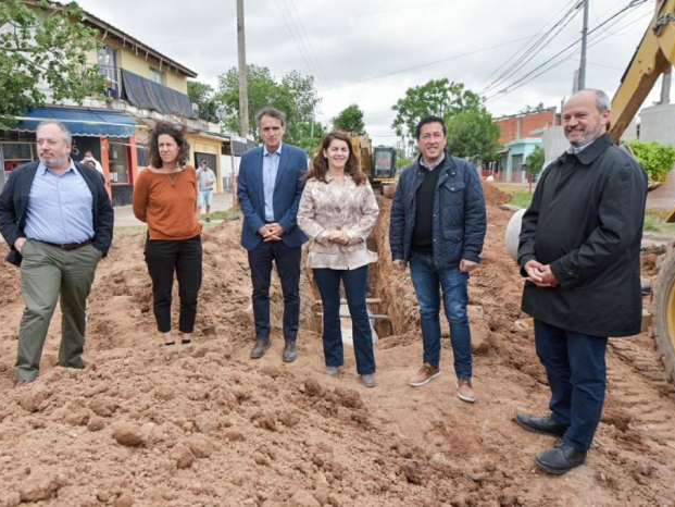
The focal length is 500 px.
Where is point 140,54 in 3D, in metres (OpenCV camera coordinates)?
(-8.12, -8.19, 20.31)

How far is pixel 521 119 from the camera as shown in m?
62.2

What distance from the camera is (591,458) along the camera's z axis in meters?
2.94

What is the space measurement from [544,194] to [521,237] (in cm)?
30

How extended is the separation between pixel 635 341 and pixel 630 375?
0.98 m

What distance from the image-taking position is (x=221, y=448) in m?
2.41

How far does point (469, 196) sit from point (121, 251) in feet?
24.7

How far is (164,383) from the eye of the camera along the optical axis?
2901mm

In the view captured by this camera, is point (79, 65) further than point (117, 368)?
Yes

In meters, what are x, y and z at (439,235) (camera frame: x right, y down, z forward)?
(0.71, -0.13, 3.49)

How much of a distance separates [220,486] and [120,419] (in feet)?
2.38

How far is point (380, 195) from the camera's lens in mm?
22108

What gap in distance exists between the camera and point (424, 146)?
3.55 meters

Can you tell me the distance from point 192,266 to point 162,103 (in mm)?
18948

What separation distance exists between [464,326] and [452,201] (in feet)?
2.94

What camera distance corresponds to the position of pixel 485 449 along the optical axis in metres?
3.09

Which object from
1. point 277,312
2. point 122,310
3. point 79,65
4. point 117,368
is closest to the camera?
point 117,368

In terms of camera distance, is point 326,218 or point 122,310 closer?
point 326,218

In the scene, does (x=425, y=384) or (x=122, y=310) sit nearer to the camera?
(x=425, y=384)

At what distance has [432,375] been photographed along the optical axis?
3.89 m

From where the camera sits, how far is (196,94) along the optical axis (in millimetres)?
43205

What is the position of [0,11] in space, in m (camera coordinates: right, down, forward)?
(-7.79, -5.60, 11.30)

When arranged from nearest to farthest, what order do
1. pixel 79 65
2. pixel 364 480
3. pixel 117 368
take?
pixel 364 480, pixel 117 368, pixel 79 65
